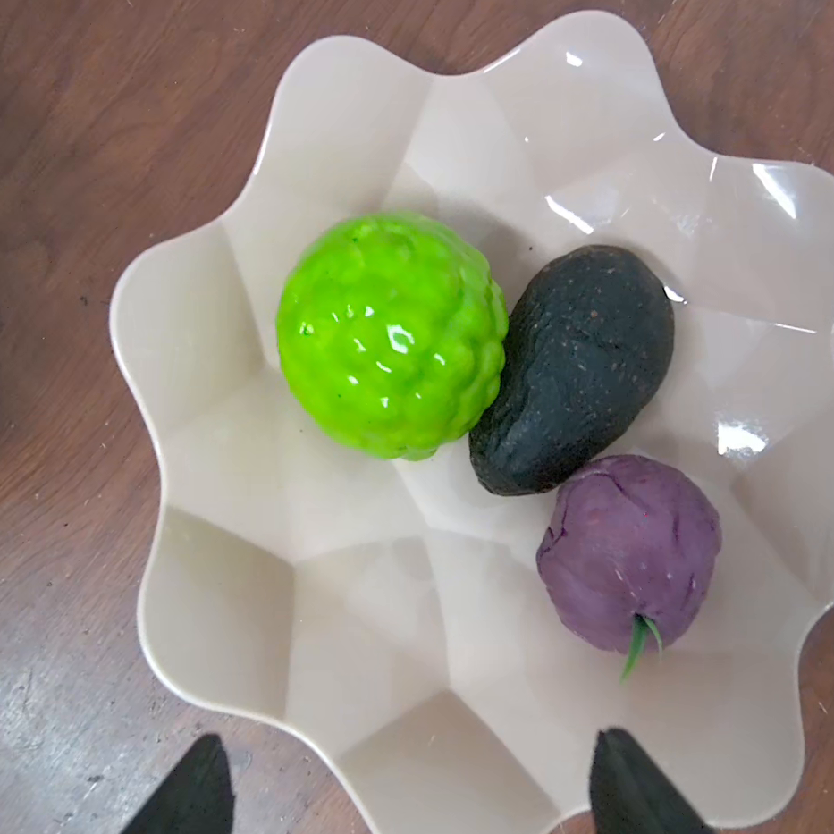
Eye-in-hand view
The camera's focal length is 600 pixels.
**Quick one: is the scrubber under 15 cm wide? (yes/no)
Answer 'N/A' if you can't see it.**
N/A

**Where in the image do you see a pale pink bowl, and how far from the camera (in centimeters)? Answer 'N/A' if you can't see it.**
(518, 791), 18.5 cm

**Find the lime-green ball. Give the pixel, then the depth in centimeters. Answer 'N/A' if you can't see it.**
(391, 351), 17.3 cm

**Locate a purple fruit with one point. Answer 'N/A' if you can't see it.**
(630, 555)

**At which pixel can you see a black avocado, and how far away, in centimeters? Answer 'N/A' if you can't see it.**
(578, 368), 19.7 cm

